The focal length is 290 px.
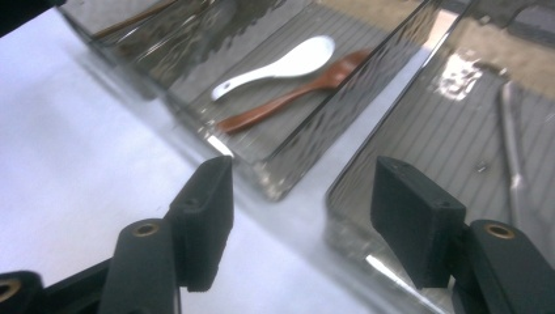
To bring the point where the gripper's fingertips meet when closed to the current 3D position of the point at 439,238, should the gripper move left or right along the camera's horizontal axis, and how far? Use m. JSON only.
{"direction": "right", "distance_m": 0.031}

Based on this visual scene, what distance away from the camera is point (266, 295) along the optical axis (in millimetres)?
208

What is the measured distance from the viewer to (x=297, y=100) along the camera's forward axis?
0.947ft

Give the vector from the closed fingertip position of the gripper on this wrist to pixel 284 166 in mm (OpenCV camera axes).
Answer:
(-4, 0, 90)

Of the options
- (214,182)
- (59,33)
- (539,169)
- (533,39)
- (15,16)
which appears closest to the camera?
(214,182)

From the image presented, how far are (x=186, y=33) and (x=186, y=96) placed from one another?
64 millimetres

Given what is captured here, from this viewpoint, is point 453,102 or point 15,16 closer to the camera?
point 453,102

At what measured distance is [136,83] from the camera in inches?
11.64

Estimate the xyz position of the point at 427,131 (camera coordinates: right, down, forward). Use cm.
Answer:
(13.7, -2.3, 25.9)

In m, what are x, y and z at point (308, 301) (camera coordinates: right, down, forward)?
(0.022, 0.104, 0.204)

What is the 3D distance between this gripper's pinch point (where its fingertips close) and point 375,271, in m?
0.119

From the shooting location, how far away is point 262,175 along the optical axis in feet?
0.637

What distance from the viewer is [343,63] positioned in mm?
278

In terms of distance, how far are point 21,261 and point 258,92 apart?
0.852 feet

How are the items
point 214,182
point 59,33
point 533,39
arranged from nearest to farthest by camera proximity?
point 214,182 → point 533,39 → point 59,33

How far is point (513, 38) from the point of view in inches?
10.40

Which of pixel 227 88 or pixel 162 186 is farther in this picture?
pixel 227 88

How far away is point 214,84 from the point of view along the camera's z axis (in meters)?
0.311

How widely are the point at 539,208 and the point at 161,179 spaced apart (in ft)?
1.026

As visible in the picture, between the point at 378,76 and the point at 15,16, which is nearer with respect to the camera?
the point at 378,76

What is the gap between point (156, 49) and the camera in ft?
0.915

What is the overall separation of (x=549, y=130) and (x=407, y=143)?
0.396 ft

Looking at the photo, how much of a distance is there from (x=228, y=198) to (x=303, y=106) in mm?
207

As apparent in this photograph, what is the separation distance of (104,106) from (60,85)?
0.076 meters

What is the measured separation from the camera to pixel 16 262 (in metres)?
0.241

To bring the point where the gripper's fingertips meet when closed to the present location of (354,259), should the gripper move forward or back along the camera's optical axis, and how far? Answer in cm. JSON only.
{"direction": "forward", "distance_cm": 8.9}

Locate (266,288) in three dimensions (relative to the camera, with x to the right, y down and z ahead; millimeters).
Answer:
(-8, 98, 211)
